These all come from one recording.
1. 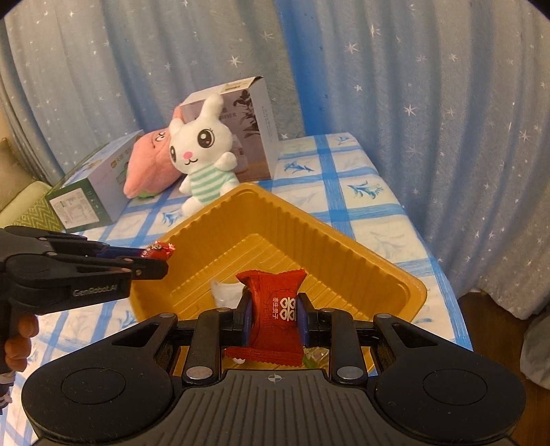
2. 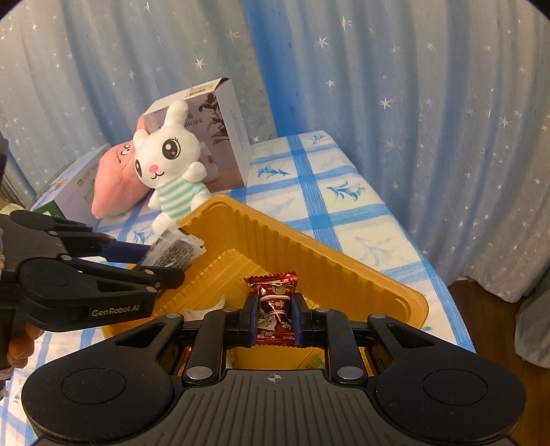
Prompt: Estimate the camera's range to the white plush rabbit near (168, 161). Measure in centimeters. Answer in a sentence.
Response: The camera sees the white plush rabbit near (168, 161) at a depth of 32.8 centimetres.

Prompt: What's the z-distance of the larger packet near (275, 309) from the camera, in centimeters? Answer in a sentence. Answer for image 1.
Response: Seen from the camera, the larger packet near (275, 309) lies at a depth of 12.9 centimetres.

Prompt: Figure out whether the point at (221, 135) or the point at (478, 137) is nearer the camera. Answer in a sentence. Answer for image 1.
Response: When the point at (478, 137) and the point at (221, 135) are compared by distance to the camera, the closer is the point at (221, 135).

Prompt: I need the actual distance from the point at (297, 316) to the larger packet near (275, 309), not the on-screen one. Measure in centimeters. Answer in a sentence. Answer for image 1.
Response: The point at (297, 316) and the larger packet near (275, 309) are 1.2 centimetres apart.

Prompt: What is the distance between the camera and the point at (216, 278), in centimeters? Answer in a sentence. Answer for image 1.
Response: The range from the camera to the point at (216, 278) is 32.4 centimetres.

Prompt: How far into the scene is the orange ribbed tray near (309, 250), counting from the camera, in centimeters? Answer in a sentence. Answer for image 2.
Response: The depth at the orange ribbed tray near (309, 250) is 23.0 centimetres.

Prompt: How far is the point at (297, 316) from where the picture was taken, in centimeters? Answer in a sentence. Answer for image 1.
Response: The distance between the lens and the point at (297, 316) is 12.4 centimetres.

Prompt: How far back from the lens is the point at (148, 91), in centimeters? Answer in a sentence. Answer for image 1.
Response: From where the picture was taken, the point at (148, 91) is about 64.2 centimetres away.

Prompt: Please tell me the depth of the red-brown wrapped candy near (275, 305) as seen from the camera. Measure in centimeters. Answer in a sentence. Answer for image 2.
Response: The estimated depth of the red-brown wrapped candy near (275, 305) from the camera is 13.5 centimetres.

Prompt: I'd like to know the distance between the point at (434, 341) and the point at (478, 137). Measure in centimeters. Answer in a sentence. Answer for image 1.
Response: The point at (434, 341) and the point at (478, 137) sit about 66.7 centimetres from each other.

